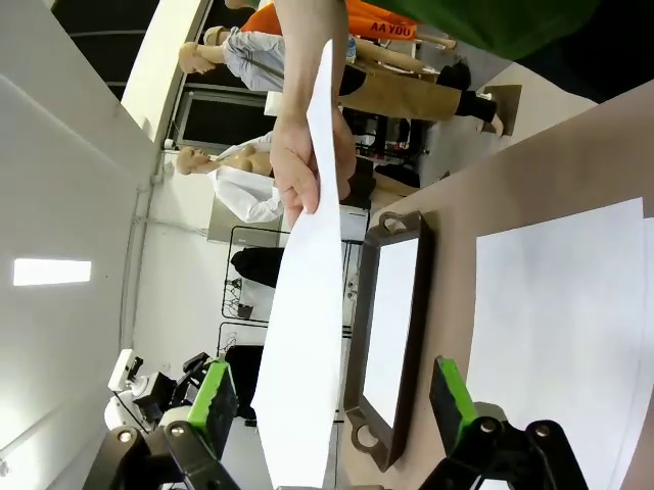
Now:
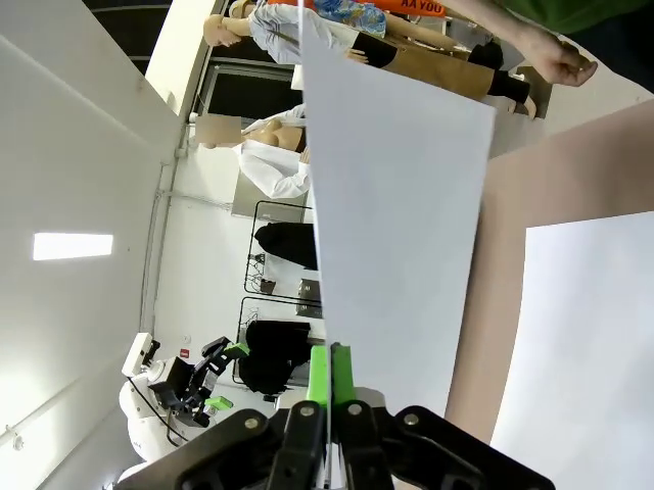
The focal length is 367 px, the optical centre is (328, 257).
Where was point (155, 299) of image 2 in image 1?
[134, 326]
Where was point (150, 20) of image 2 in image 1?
[126, 46]
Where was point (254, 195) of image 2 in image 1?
[230, 220]
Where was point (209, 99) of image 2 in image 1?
[184, 125]
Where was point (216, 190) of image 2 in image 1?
[191, 216]
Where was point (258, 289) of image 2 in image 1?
[235, 314]
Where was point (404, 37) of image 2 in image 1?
[374, 61]
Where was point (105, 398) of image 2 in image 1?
[87, 425]
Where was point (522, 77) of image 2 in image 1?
[489, 96]
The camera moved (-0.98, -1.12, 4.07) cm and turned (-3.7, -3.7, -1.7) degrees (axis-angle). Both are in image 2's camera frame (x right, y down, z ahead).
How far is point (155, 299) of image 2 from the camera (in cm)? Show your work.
Match in image 1: (134, 326)
Lens distortion: too large to triangulate
Estimated depth ≈ 432.8 cm
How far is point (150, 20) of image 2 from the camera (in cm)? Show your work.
Match in image 1: (126, 46)
Lens distortion: too large to triangulate
Estimated depth ≈ 395.5 cm
